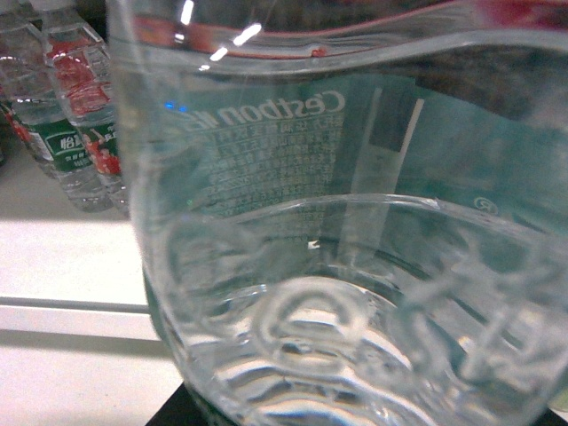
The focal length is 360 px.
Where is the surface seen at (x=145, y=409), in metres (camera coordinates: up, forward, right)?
(-0.257, 0.486, -0.199)

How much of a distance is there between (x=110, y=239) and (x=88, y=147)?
0.099 m

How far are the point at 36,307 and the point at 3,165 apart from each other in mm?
330

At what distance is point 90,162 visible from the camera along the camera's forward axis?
0.382 meters

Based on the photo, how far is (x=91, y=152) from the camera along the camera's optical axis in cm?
34.2

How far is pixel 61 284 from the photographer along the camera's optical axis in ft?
1.096

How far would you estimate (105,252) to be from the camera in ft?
1.197

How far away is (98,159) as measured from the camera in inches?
13.64

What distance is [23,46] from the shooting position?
0.314 metres

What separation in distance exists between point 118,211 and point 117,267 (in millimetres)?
100

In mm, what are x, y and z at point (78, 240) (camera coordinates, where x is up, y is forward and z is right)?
(-18, 384, -230)

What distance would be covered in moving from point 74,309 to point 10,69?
0.743ft

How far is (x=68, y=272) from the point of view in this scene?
0.346 meters

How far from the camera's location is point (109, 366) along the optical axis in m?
0.541

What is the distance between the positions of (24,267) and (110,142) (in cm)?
15.9

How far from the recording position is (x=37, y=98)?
0.333 metres

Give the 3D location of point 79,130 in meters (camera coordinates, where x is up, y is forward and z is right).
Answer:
(0.087, 0.331, -0.198)

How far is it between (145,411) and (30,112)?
39.7cm
